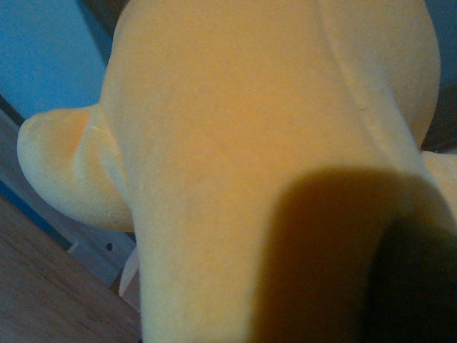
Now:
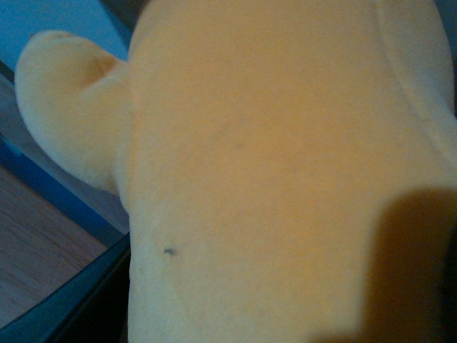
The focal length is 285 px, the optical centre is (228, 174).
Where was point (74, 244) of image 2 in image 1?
[38, 252]
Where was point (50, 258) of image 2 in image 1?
[10, 266]
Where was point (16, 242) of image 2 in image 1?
out of view
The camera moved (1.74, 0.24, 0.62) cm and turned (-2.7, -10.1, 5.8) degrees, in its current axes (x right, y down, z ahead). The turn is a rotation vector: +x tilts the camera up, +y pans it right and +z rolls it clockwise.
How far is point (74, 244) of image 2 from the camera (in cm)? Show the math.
Same point in image 1: (38, 252)
Lens distortion: small
Corrected for the turn = (38, 252) rotated by (2.7, 10.1, -5.8) degrees = (112, 246)
Shift in x = 112 − 74 = 38 px
Pixels from centre = 112 − 228 = -116 px
Depth = (focal length × move right − pixels from centre × move ahead) ÷ shift = (285 × 1.74 − (-116) × 0.62) ÷ 38 = (495.9 − (-71.92)) ÷ 38 = 567.82 ÷ 38 = 14.9 cm
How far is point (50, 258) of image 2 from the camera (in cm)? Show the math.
Same point in image 1: (10, 266)
Lens distortion: small
Corrected for the turn = (10, 266) rotated by (2.7, 10.1, -5.8) degrees = (91, 259)
Shift in x = 91 − 50 = 41 px
Pixels from centre = 91 − 228 = -137 px
Depth = (focal length × move right − pixels from centre × move ahead) ÷ shift = (285 × 1.74 − (-137) × 0.62) ÷ 41 = (495.9 − (-84.94)) ÷ 41 = 580.84 ÷ 41 = 14.2 cm
